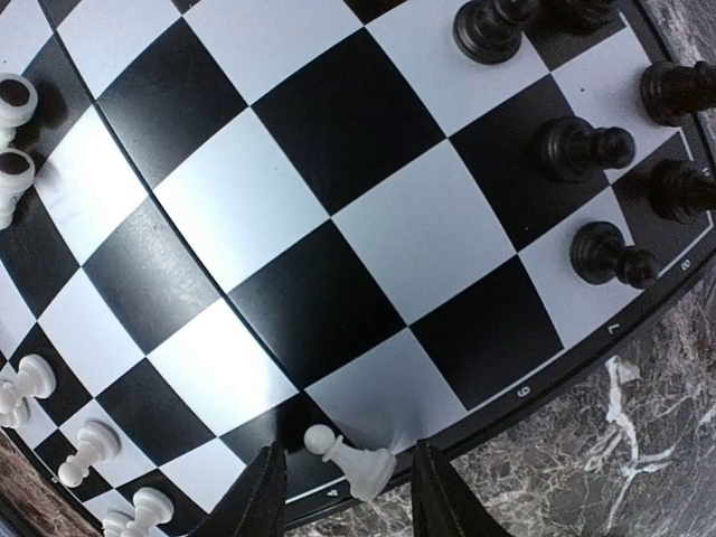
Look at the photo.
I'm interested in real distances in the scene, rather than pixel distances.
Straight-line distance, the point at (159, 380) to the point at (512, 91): 12 cm.
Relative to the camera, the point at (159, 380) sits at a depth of 10 cm.
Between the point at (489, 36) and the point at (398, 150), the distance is 3 cm.
